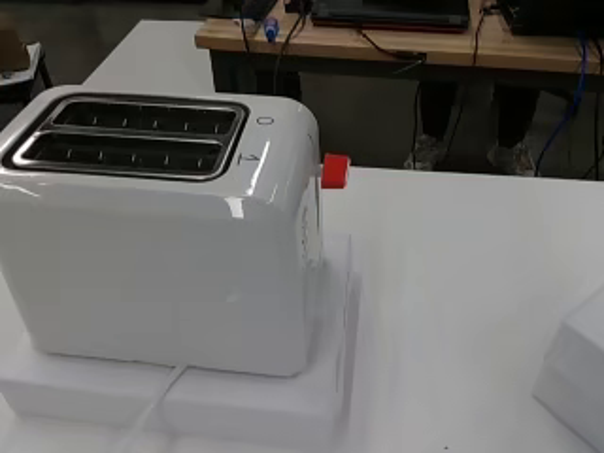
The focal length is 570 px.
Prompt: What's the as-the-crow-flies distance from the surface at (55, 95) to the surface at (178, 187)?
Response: 17.4cm

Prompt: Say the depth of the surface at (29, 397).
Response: 48.9cm

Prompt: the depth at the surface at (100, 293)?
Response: 43.3cm

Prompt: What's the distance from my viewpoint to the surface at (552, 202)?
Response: 71.2cm

